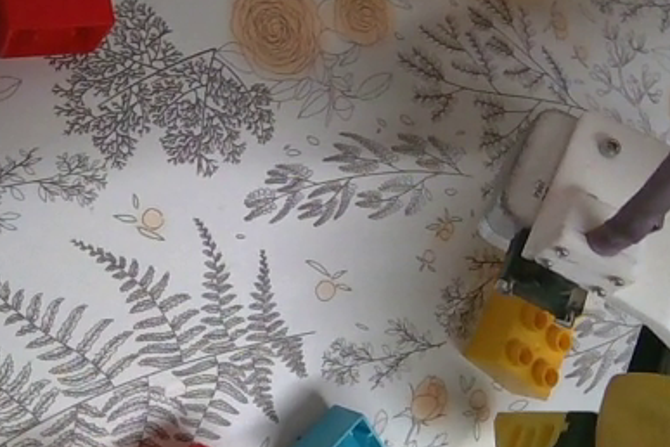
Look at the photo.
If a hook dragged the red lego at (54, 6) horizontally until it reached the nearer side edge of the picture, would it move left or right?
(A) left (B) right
(A) left

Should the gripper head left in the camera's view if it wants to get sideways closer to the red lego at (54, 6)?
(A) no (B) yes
(B) yes

